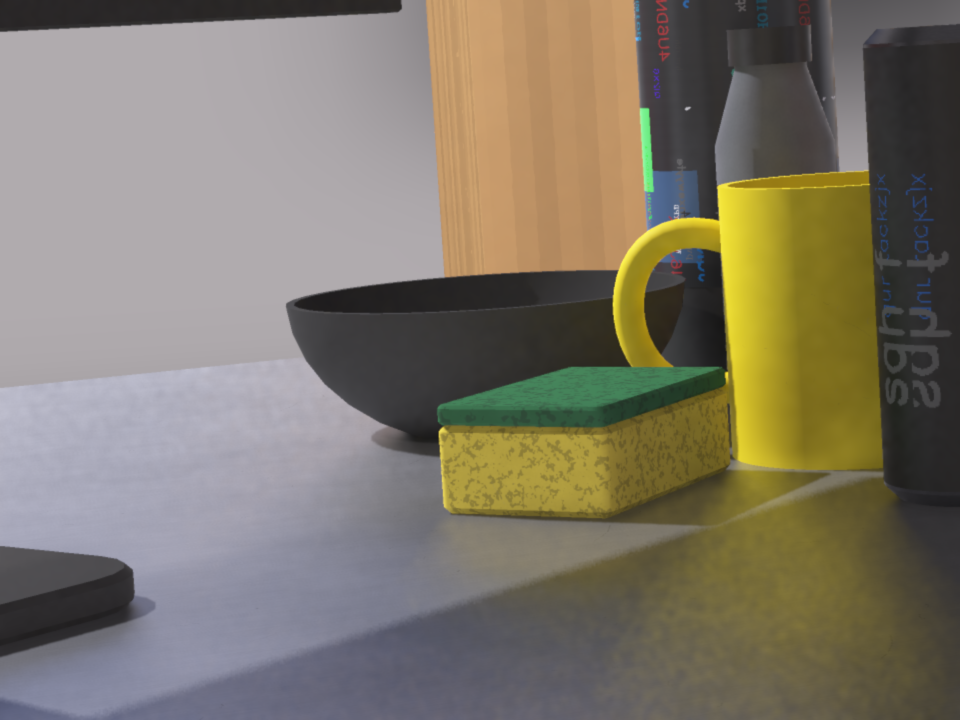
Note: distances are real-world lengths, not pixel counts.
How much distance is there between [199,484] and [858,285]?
0.742ft

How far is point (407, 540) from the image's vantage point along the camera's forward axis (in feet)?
2.495

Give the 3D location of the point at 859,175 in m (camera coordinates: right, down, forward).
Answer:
(0.126, -0.061, 0.897)

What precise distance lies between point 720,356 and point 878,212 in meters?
0.274

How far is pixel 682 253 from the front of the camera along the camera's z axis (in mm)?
1033

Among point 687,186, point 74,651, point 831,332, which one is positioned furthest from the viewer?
point 687,186

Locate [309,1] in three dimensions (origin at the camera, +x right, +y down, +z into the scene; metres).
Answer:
(-0.054, -0.113, 0.849)

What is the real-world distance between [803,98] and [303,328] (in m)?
0.196

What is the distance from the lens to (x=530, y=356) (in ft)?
2.988

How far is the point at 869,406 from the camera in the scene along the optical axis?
82.8 cm

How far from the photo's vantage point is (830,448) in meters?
0.832

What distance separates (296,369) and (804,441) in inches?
16.02

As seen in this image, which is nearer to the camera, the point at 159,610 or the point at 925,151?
the point at 159,610

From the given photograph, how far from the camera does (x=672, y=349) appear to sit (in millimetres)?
1044

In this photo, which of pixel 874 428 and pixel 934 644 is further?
pixel 874 428

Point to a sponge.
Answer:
(583, 441)

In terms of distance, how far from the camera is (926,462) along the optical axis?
0.755 meters

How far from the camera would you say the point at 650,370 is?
2.775 feet
